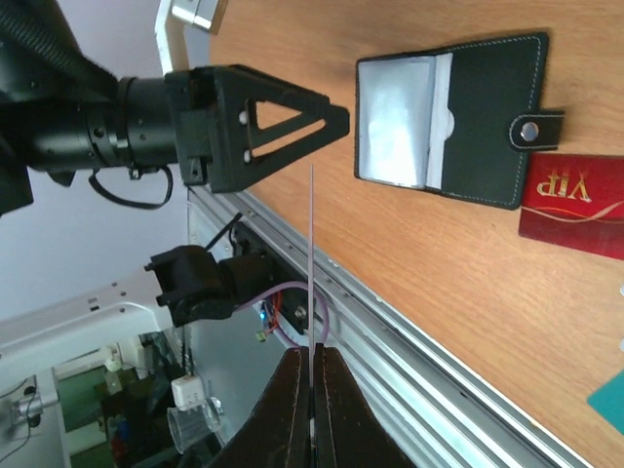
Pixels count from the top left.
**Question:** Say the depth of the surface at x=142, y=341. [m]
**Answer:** 1.348 m

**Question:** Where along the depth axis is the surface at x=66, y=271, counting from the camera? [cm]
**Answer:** 67.9 cm

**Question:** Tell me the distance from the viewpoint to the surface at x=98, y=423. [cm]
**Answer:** 393.9 cm

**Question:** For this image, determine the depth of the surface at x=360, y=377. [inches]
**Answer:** 16.0 in

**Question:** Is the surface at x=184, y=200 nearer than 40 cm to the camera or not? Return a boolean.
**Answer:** False

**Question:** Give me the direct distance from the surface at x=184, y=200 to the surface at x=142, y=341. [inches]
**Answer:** 32.2 in

